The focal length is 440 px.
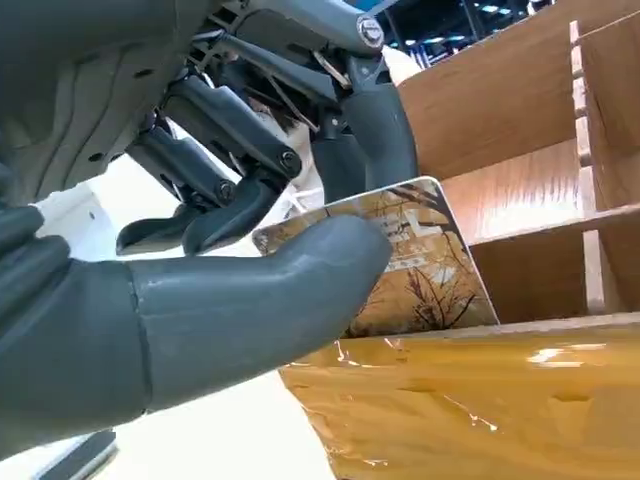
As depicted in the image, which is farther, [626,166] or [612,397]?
[626,166]

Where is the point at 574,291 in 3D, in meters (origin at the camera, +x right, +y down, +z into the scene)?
(0.062, 0.012, 0.101)

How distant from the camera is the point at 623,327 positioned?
0.070 m

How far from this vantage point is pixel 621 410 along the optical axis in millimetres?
73

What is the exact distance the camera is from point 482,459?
0.096 m

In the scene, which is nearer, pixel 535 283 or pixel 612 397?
pixel 612 397

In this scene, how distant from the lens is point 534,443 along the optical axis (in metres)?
0.086

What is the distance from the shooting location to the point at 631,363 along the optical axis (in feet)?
0.227

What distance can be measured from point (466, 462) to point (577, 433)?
1.12 inches

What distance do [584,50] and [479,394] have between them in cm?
13.8

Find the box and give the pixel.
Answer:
[564, 401]

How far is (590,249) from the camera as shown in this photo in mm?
88

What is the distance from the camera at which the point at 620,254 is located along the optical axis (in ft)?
0.296

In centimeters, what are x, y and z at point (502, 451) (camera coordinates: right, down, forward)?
(4.0, 4.6, 9.1)

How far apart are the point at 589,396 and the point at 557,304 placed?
0.034 meters

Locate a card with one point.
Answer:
(429, 275)

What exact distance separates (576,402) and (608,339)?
1.5 centimetres

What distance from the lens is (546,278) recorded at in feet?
0.339
